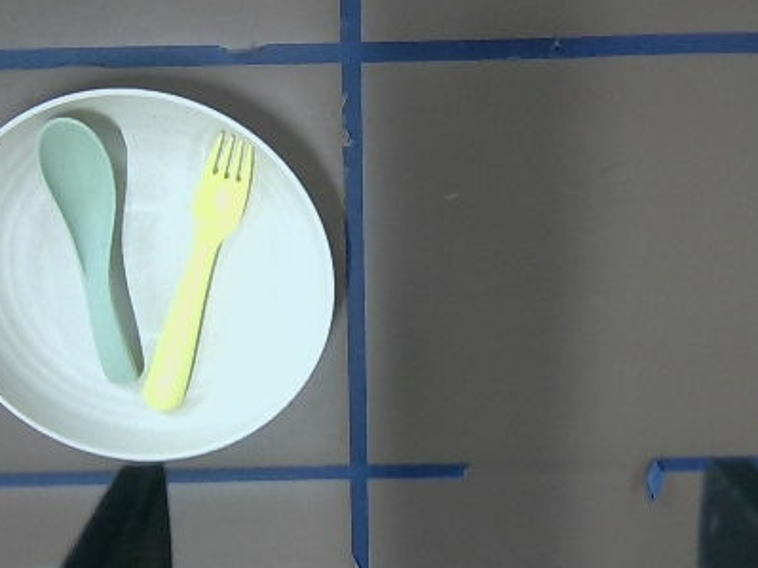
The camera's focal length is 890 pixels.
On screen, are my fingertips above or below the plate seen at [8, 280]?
below
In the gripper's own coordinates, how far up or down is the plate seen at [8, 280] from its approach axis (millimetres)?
down: 32 millimetres
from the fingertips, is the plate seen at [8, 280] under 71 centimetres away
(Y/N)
Y
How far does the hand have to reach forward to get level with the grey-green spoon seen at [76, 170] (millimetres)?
297 millimetres
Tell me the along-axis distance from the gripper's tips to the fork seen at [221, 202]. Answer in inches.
11.6 inches
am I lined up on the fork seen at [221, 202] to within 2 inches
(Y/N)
N
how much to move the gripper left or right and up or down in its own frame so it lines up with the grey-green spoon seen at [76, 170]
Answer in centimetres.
left: 16.6 centimetres and up: 2.6 centimetres
